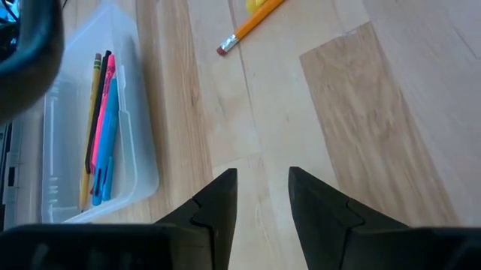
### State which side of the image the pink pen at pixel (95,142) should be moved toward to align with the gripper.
right

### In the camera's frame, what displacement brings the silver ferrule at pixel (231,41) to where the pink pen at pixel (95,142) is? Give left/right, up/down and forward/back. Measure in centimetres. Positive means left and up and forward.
(+14.6, -8.2, +6.0)

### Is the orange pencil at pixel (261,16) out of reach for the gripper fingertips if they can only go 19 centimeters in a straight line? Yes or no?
no

